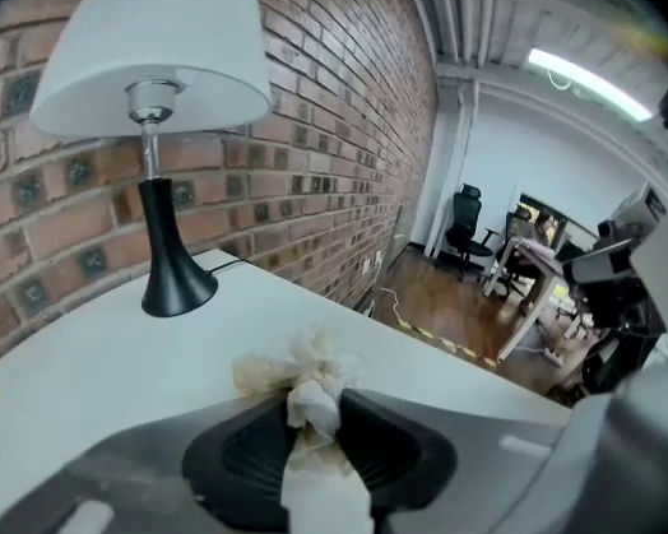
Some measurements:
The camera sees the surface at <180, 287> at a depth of 6.7 inches.
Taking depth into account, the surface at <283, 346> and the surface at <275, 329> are 0.9 inches apart.
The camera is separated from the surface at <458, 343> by 50.9 inches.
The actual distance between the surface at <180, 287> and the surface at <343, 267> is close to 31.2 inches.
